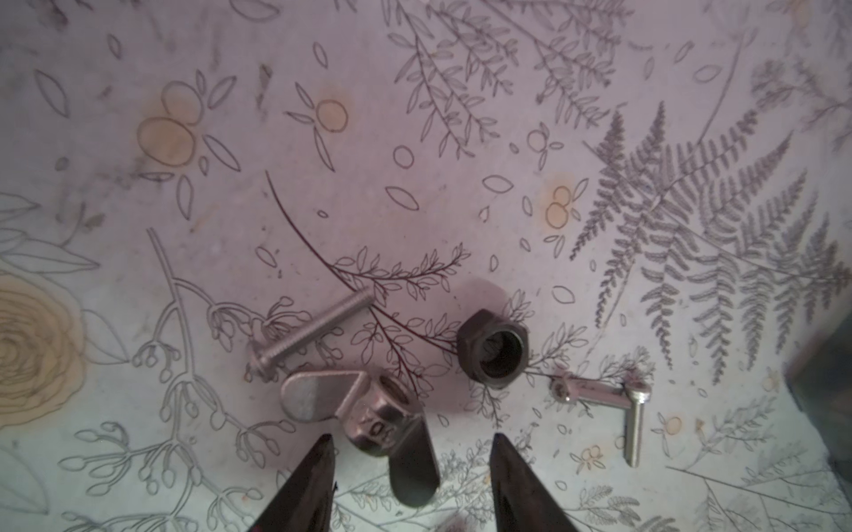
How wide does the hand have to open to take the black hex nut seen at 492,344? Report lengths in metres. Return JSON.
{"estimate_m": 0.024}
